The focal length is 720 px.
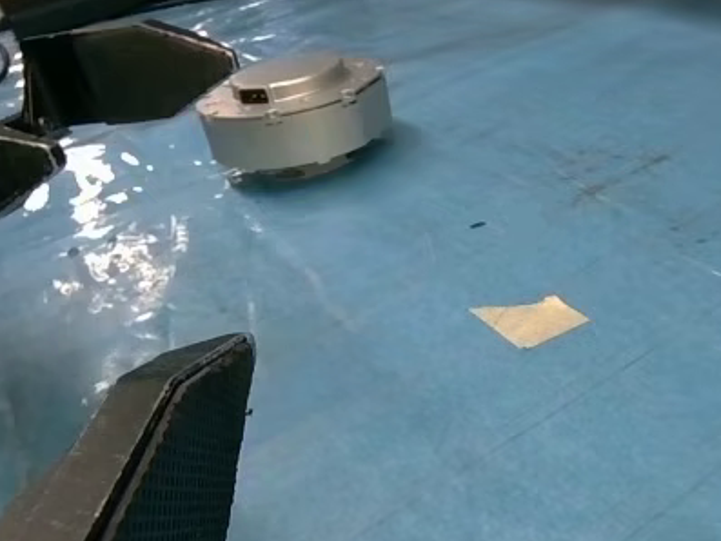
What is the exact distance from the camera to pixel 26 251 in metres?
0.347

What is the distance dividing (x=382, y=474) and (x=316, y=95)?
0.192 metres

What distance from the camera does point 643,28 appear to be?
454mm

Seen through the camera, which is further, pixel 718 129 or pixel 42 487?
pixel 718 129

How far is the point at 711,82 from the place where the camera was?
360 millimetres

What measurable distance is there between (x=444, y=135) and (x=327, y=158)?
0.068 m

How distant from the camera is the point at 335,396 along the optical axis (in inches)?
8.42

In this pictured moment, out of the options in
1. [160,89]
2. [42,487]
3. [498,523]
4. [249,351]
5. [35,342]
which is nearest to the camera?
[42,487]

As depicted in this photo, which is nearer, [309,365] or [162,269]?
[309,365]

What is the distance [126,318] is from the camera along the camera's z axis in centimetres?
27.7

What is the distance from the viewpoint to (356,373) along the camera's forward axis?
0.724 ft

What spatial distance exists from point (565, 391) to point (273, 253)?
0.144 metres

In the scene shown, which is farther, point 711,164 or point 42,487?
point 711,164

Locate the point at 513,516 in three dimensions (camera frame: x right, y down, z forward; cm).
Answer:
(3.6, 5.8, 16.4)

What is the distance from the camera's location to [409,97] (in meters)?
0.423

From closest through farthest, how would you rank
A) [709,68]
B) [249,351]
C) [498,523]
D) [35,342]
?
[249,351], [498,523], [35,342], [709,68]

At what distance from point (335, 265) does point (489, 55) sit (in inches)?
9.81

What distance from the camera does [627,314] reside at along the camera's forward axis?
0.215 m

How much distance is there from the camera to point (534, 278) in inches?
9.56

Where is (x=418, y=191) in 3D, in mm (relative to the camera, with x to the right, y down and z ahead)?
(26, -35, 318)

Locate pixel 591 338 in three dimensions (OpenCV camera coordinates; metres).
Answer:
(0.069, 0.021, 0.210)

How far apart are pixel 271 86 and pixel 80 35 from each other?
11.0 centimetres
